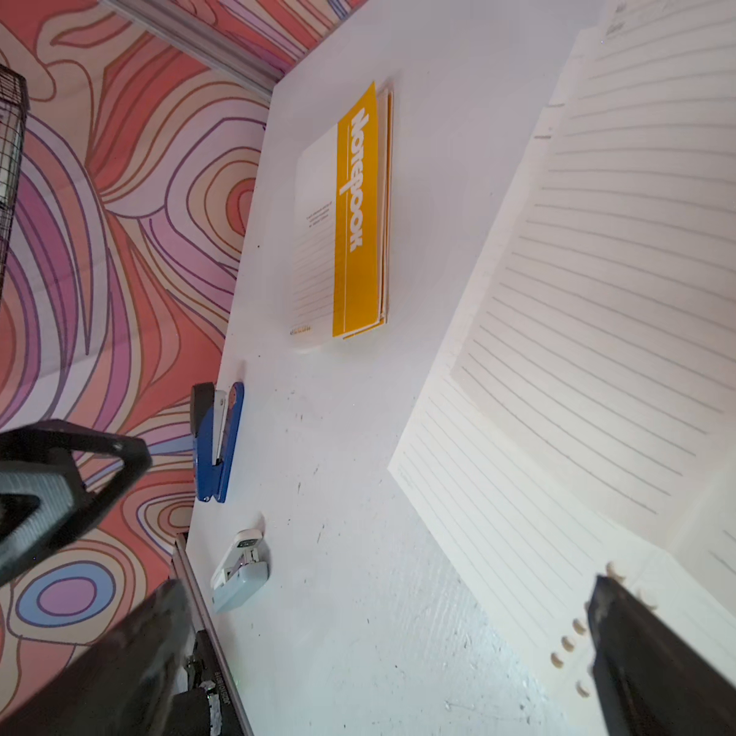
What is the full left/right, up/down, forward/back move of the jaws toward the notebook at (343, 167)? In cm, please.
Shift 5 centimeters left, 7 centimeters up and 36 centimeters forward.
